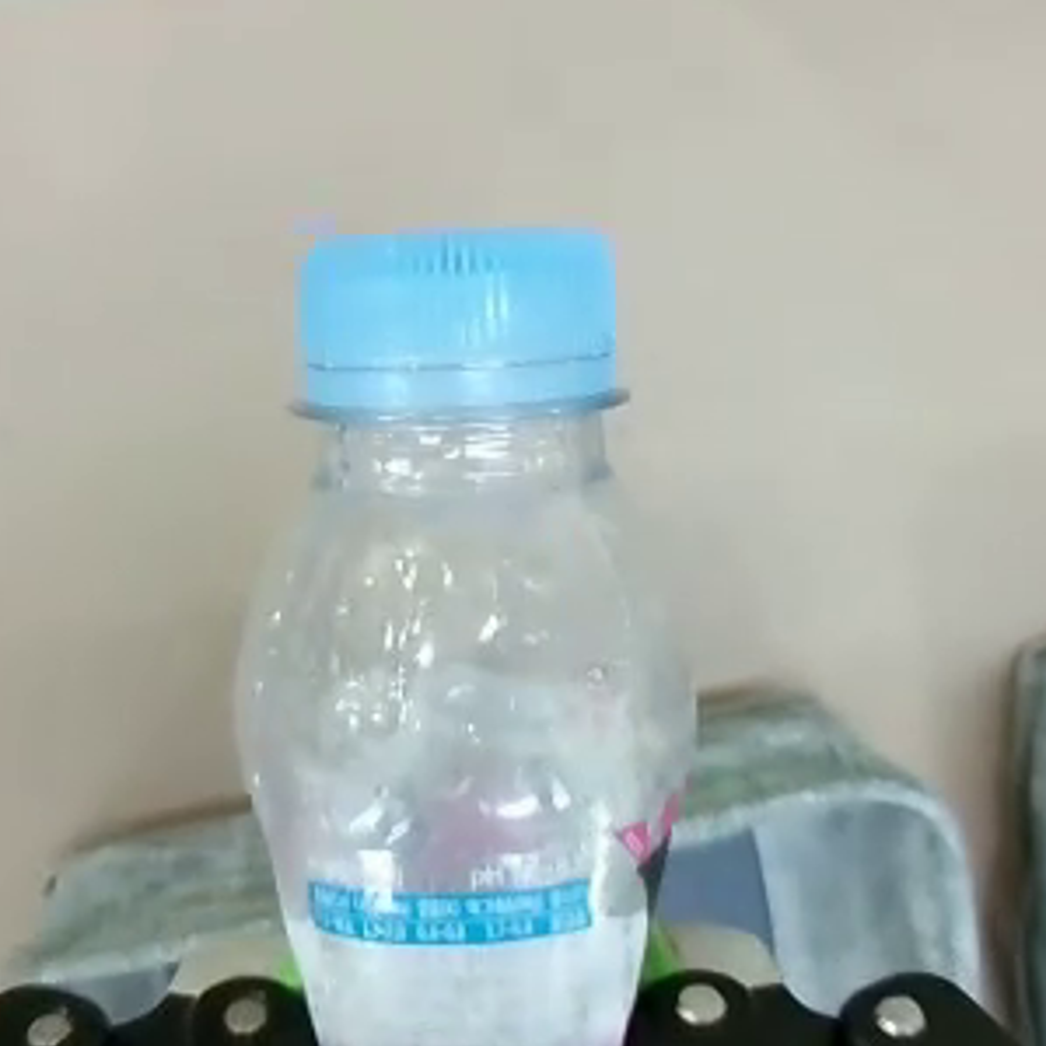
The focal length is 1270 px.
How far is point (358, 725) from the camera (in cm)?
10.1
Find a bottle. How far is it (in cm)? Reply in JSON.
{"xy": [467, 697], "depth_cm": 10.0}
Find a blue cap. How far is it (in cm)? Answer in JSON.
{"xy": [498, 320], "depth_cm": 10.3}
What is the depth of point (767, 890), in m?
0.407
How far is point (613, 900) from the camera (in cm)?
10.5
